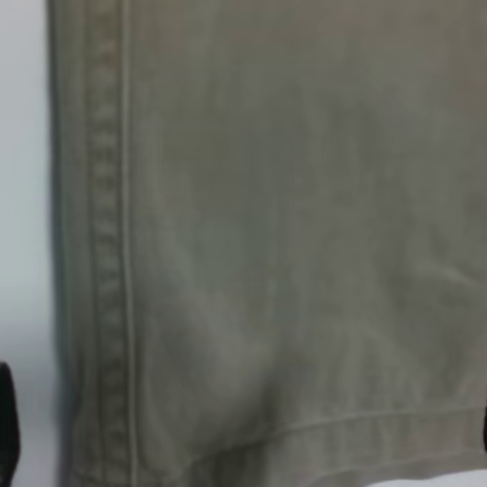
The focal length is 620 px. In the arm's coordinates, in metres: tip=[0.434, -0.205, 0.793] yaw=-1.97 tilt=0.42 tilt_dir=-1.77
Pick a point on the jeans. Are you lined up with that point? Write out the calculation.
Jeans: at (290, 224)
Going straight down, the gripper lands at: (179, 324)
Offset right in the image ≈ 0.033 m
Offset up in the image ≈ 0.020 m
Image right, in the arm's axes = (cos(yaw), sin(yaw)) = (cos(-1.97), sin(-1.97)) = (-0.389, -0.921)
Image up, in the arm's axes = (-sin(yaw), cos(yaw)) = (0.921, -0.389)
Move = offset right · image right + offset up · image up = 0.033 · (-0.389, -0.921) + 0.020 · (0.921, -0.389) = (0.006, -0.038) m
Goal = tip + move = (0.434, -0.205) + (0.006, -0.038) = (0.440, -0.243) m
Length of the move = √(0.006² + (-0.038)²) = 0.038 m
Lined up (within 0.02 m)? 0.038 ≥ 0.02, so no
